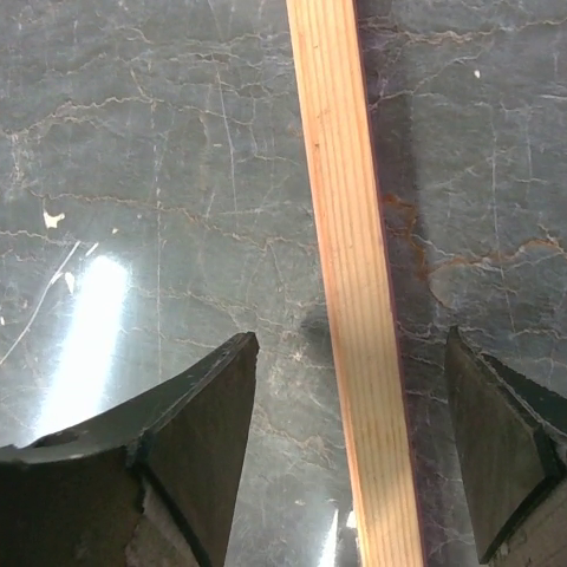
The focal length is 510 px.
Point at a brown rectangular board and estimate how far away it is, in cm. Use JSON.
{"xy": [338, 111], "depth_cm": 14.4}
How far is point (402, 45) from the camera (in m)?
0.150
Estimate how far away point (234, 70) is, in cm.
16.8
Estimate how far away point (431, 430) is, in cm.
15.8
